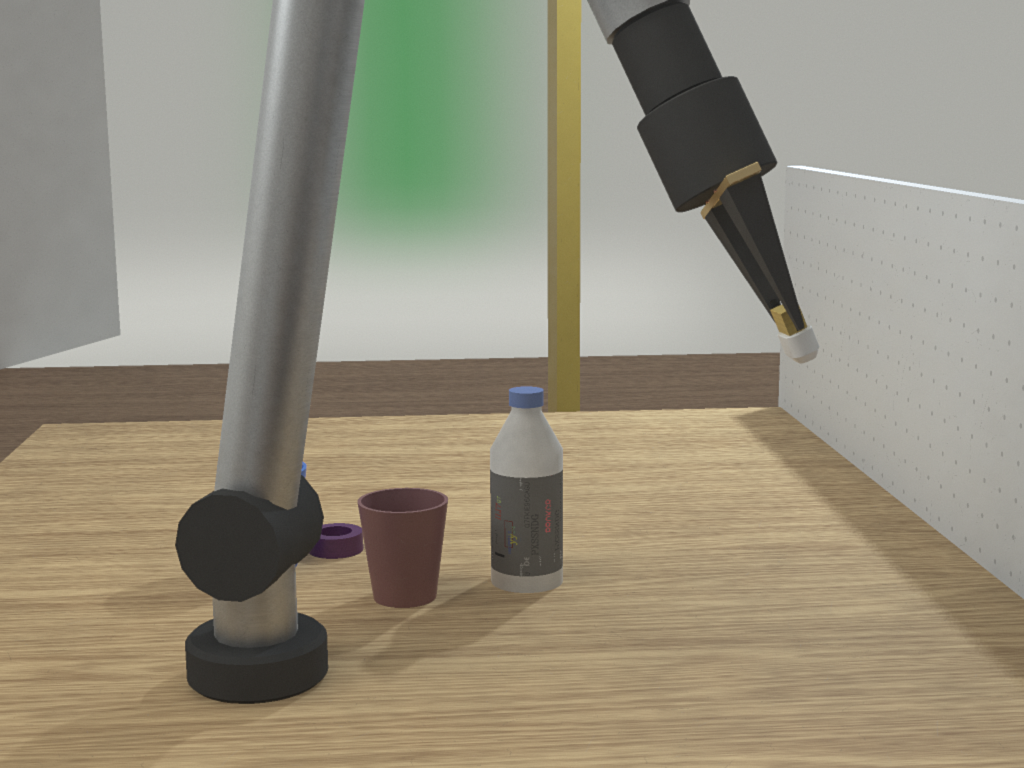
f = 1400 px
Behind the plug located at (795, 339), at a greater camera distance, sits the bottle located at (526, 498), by 31.2 centimeters.
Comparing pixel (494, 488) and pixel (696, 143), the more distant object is pixel (494, 488).
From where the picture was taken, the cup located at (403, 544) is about 115.8 centimeters away.
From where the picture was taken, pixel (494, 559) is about 122.4 centimeters away.
